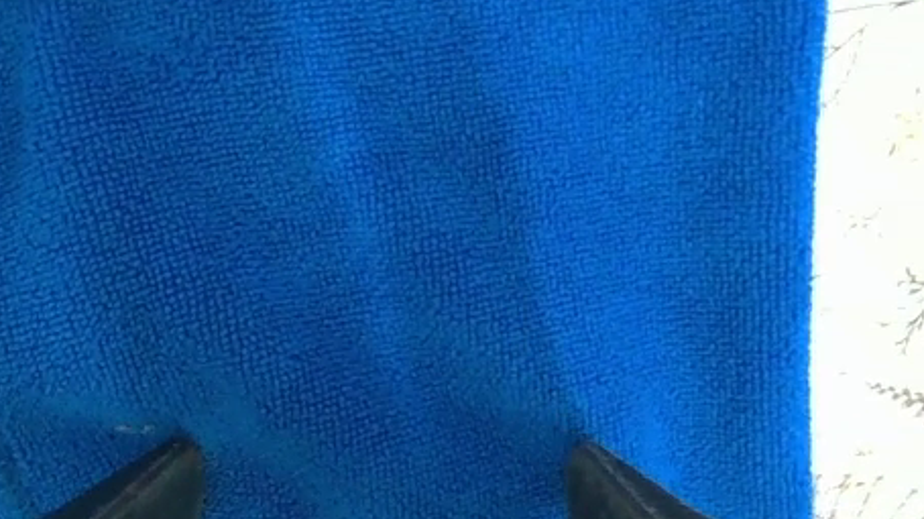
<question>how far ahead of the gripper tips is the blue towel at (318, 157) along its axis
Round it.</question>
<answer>1 inch</answer>
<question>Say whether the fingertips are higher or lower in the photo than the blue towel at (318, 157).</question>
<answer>Lower</answer>
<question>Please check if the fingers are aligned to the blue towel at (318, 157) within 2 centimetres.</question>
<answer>Nope</answer>
